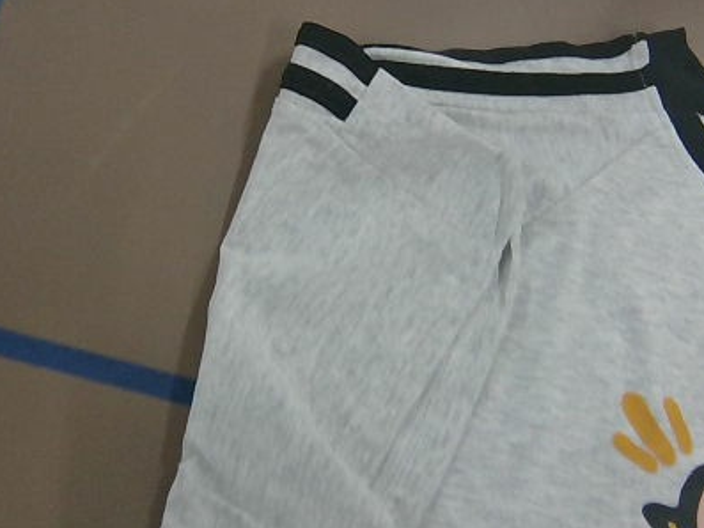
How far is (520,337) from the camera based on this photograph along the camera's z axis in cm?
36.1

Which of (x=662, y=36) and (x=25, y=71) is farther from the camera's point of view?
(x=662, y=36)

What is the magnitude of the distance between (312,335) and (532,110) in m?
0.161

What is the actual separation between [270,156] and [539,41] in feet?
0.523

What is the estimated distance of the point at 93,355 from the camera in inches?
12.23

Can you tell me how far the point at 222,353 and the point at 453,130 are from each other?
15.3 centimetres

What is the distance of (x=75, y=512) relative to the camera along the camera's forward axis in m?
0.291

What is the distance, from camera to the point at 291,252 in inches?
13.48

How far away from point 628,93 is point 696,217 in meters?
0.070

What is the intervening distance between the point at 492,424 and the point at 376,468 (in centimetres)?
5.4

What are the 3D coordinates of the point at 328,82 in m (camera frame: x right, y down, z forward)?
(-0.011, -0.084, 0.376)

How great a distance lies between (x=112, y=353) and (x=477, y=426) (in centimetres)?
14.9

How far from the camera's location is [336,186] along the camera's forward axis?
36.0 cm

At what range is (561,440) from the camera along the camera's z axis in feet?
1.148

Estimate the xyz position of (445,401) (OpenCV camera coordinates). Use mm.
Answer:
(38, 56, 341)

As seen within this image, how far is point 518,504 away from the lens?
1.101ft

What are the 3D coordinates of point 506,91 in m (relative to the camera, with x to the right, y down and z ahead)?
(0.075, -0.084, 0.401)

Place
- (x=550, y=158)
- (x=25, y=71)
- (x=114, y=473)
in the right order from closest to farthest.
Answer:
(x=114, y=473), (x=25, y=71), (x=550, y=158)

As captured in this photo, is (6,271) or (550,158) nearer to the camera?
(6,271)

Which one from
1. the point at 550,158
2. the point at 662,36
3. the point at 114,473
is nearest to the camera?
the point at 114,473

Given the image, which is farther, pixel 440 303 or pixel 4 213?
pixel 440 303

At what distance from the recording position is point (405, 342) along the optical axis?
34.4 centimetres

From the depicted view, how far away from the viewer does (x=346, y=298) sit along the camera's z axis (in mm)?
342
